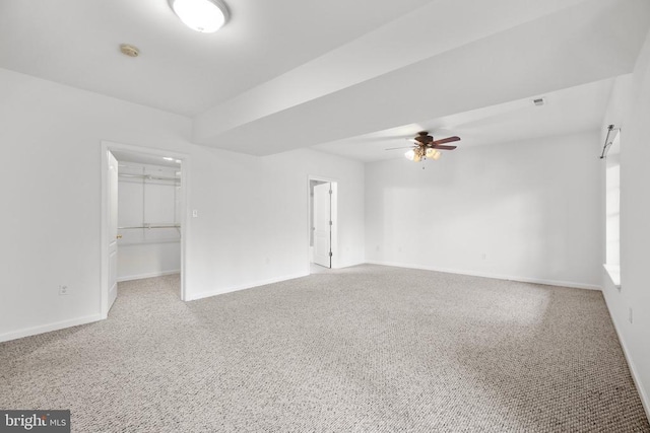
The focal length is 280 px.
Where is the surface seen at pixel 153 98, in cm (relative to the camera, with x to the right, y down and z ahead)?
(-203, -140, 335)

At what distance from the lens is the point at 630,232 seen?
2164mm

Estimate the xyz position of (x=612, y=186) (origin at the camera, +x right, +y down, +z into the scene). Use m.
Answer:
(3.79, -0.40, 3.72)

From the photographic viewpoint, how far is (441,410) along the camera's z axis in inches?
68.0

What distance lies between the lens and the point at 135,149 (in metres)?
3.50

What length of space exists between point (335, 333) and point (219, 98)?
296 cm

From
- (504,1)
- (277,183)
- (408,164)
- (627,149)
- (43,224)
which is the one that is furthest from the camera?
(408,164)

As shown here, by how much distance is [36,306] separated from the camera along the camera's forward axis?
2.87 meters

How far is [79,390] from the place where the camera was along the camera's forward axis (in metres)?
1.93

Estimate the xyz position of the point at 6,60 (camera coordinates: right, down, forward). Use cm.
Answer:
(-285, -140, 253)

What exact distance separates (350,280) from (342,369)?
3145 millimetres

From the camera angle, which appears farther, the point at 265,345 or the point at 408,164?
the point at 408,164

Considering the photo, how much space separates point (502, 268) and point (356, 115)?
4.48m

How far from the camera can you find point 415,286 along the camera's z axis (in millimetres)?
4809

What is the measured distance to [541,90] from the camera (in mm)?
2230

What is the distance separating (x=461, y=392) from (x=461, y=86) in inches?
86.8

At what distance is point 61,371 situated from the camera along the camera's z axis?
7.12 ft

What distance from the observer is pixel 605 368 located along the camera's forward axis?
2.18 m

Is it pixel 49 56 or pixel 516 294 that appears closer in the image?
pixel 49 56

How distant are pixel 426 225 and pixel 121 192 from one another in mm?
6319

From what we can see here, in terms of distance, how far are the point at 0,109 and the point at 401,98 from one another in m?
3.74

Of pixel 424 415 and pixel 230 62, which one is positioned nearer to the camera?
pixel 424 415

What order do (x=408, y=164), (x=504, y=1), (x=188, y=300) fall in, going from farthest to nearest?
1. (x=408, y=164)
2. (x=188, y=300)
3. (x=504, y=1)
